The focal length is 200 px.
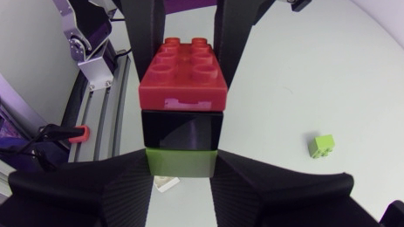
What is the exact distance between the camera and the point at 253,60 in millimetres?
397

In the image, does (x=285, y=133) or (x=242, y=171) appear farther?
(x=285, y=133)

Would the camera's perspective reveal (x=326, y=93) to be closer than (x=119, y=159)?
No

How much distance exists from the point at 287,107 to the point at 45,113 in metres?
1.653

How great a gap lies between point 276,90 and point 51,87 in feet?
5.596

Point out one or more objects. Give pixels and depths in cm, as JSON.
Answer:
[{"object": "lime green brick", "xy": [181, 162], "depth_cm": 9.7}, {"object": "red brick", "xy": [184, 75], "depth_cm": 8.5}]

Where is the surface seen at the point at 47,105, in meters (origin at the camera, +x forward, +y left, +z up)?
(1.258, 1.246, 0.038)

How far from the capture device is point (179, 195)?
0.858 ft

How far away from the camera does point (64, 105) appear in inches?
58.18

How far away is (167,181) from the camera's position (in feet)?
0.835

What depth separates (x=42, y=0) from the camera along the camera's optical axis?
107.9 cm

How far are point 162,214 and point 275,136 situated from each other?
202mm

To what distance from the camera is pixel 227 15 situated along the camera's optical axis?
0.296ft

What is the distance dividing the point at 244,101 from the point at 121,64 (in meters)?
0.265

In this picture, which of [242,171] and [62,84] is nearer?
[242,171]

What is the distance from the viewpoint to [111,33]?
55.6 cm

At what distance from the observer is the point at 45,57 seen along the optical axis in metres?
1.230

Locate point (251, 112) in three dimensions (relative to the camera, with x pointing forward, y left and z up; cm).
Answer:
(32.6, -8.3, 0.2)
